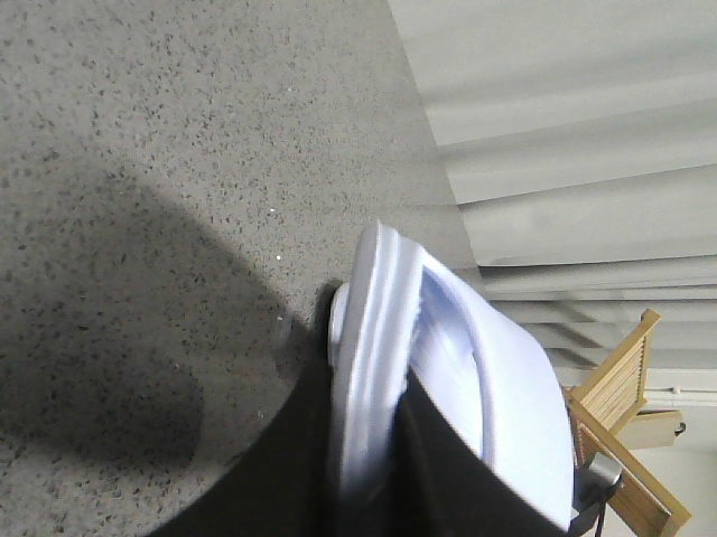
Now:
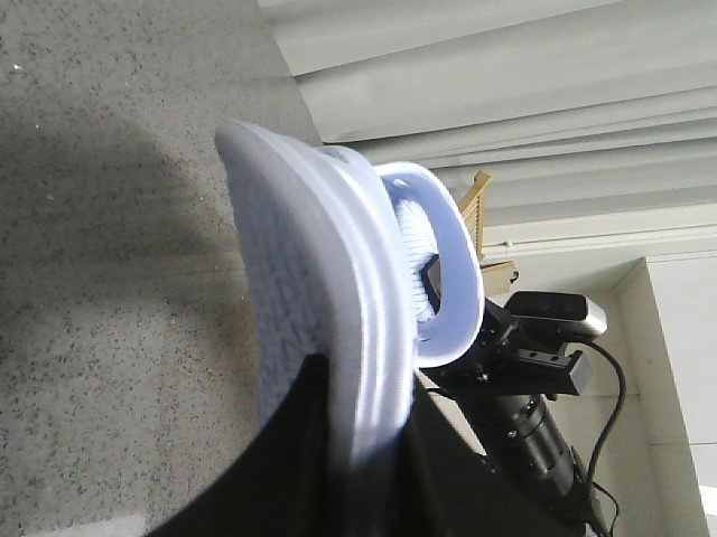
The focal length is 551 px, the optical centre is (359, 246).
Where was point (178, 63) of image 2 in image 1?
[375, 199]
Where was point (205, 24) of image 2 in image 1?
[397, 164]
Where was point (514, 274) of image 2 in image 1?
[680, 426]
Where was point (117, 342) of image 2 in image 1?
hidden
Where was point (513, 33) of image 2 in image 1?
[694, 173]
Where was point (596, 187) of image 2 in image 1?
out of view
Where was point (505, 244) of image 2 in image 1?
[672, 390]
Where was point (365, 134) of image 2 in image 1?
[522, 261]
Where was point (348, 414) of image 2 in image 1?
moved
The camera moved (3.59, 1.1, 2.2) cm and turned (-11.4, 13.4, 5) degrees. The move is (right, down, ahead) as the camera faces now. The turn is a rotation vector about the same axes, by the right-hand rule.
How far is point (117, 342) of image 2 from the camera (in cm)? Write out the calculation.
Match in image 1: hidden, so can't triangulate
Depth ≈ 31.6 cm
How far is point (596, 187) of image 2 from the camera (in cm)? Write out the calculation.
Match in image 1: out of view, so can't triangulate
Depth ≈ 114.1 cm
